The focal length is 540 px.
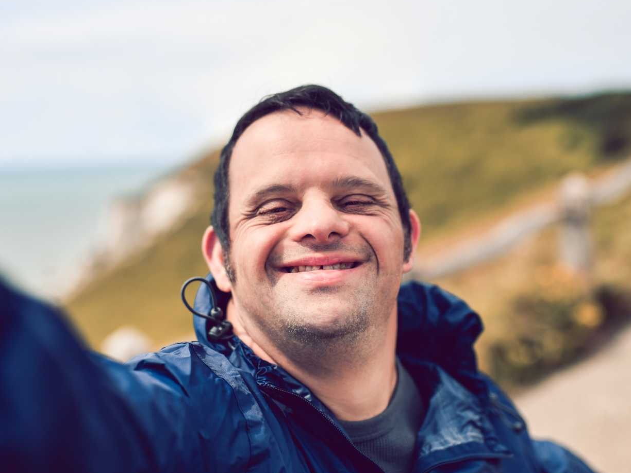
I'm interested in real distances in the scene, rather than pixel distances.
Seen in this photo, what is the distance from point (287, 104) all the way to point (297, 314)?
839mm

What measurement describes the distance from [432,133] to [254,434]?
2572 cm

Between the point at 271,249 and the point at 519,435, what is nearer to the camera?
the point at 271,249

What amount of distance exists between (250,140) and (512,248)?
7608 millimetres

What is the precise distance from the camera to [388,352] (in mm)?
2041

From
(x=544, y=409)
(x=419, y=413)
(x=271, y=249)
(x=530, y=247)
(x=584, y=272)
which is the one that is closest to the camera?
(x=271, y=249)

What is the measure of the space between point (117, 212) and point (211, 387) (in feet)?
145

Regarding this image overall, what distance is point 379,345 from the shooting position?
1911 millimetres

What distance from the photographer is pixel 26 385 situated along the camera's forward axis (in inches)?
27.7

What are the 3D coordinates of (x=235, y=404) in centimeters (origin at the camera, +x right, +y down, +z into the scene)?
(-22, 45, 149)

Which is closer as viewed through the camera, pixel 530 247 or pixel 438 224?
pixel 530 247

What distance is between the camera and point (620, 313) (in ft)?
23.9

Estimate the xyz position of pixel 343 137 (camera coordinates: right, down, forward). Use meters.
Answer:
(0.11, -0.38, 2.04)

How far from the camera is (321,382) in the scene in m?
1.84

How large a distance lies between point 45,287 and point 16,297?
4078cm

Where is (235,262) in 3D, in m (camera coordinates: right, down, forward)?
(-0.29, 0.09, 1.95)

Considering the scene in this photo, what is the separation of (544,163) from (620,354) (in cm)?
1450

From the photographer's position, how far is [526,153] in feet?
67.6

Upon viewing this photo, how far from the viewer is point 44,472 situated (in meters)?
0.71

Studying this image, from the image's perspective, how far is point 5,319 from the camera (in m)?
0.73

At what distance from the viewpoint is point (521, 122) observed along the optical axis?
76.6 ft

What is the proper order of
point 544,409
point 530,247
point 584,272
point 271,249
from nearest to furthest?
1. point 271,249
2. point 544,409
3. point 584,272
4. point 530,247

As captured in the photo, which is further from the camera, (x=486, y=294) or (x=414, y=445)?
(x=486, y=294)
